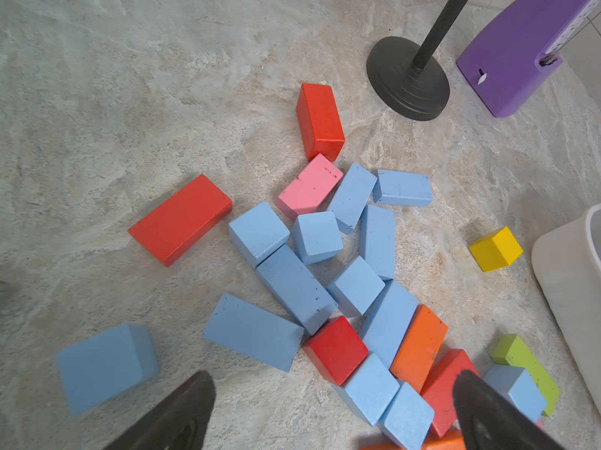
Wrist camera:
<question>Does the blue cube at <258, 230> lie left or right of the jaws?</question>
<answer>left</answer>
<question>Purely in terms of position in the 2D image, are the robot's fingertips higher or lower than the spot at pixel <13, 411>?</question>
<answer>The robot's fingertips are higher in the 2D image.</answer>
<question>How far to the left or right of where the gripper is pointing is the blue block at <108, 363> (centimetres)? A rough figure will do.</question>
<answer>Roughly 11 centimetres left.</answer>
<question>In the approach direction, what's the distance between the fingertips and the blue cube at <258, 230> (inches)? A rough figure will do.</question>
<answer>Something like 3 inches.</answer>
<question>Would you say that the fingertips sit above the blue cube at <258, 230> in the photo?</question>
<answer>No.</answer>
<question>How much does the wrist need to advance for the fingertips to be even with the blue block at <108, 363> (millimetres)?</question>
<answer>Looks like 20 millimetres.</answer>
